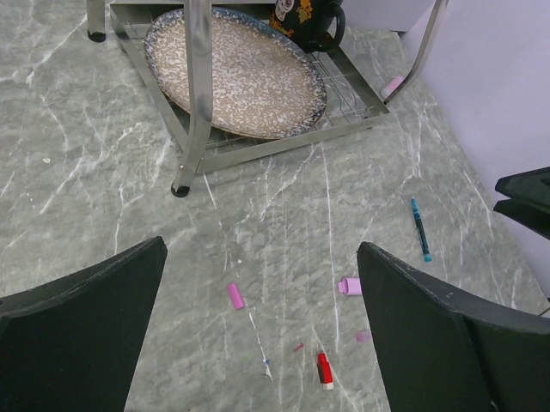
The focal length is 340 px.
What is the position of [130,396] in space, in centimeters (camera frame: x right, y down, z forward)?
(-14.3, 18.8, 33.2)

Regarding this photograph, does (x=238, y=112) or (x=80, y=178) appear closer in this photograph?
(x=80, y=178)

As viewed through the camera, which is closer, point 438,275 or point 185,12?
point 185,12

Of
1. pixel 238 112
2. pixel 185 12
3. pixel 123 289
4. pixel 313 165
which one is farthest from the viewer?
pixel 313 165

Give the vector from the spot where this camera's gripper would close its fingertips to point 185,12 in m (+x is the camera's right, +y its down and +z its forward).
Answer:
(-0.063, -0.170, 0.109)

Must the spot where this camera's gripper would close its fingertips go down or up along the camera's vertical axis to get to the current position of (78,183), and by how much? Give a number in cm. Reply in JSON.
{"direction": "up", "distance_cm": 4.7}

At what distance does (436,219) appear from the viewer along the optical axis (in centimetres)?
61.7

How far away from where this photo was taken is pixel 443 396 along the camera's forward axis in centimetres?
7.5

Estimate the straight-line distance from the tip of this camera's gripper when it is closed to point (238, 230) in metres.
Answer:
0.303

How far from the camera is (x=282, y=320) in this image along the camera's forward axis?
16.70 inches

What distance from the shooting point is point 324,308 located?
17.89 inches

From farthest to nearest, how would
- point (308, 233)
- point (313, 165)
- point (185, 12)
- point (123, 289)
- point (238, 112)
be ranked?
1. point (313, 165)
2. point (308, 233)
3. point (238, 112)
4. point (185, 12)
5. point (123, 289)

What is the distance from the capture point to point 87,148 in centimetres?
41.1

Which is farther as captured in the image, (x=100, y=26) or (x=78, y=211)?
(x=100, y=26)

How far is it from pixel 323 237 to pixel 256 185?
12.5 cm

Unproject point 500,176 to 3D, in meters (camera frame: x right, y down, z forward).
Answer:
(0.502, -0.070, 0.738)

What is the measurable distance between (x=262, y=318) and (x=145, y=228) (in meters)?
0.179

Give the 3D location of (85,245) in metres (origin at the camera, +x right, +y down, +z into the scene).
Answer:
(-0.208, 0.042, 0.368)

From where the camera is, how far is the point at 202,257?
1.364 ft

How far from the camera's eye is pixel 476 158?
0.772 m

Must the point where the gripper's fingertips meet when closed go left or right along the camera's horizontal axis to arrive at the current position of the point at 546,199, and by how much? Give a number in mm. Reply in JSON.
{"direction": "right", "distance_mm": 248}

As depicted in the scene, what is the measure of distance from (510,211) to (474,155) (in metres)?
0.448

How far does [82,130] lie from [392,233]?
1.571 feet

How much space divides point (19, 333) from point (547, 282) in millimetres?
894

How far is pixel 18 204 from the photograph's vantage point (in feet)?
1.174

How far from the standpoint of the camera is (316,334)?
436 millimetres

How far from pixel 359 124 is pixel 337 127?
63 mm
